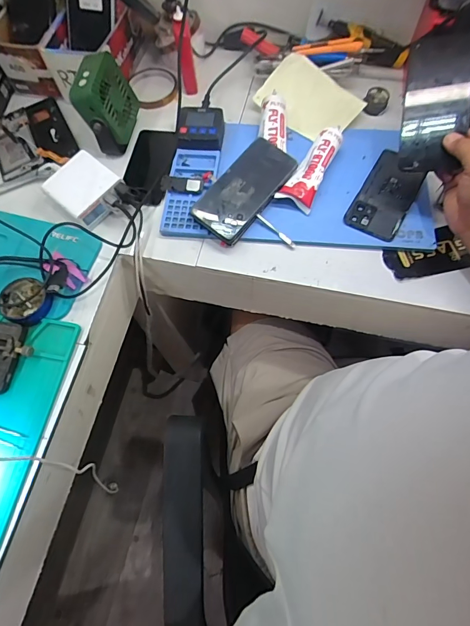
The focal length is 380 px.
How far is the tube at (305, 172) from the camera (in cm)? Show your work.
Opposite edges: (337, 128), (296, 206)
True size across the line of sight ≈ 12.9 cm
Size in pixels = √((337 - 296)² + (206 - 128)²) = 88 px
Depth = focal length · true size / size in pixels = 380 · 12.9 / 88 = 55.7 cm
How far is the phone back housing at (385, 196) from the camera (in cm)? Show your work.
Opposite edges: (399, 154), (354, 229)
True size across the line of sight ≈ 12.8 cm
Size in pixels = √((399 - 354)² + (229 - 154)²) = 87 px
Depth = focal length · true size / size in pixels = 380 · 12.8 / 87 = 55.9 cm
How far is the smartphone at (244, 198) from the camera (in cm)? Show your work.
Opposite edges: (278, 148), (209, 231)
True size across the line of sight ≈ 15.5 cm
Size in pixels = √((278 - 209)² + (231 - 148)²) = 108 px
Depth = focal length · true size / size in pixels = 380 · 15.5 / 108 = 54.5 cm
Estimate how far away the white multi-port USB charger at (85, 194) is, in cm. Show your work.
Opposite edges: (58, 168), (108, 214)
True size across the line of sight ≈ 9.9 cm
Size in pixels = √((108 - 58)² + (214 - 168)²) = 68 px
Depth = focal length · true size / size in pixels = 380 · 9.9 / 68 = 55.3 cm
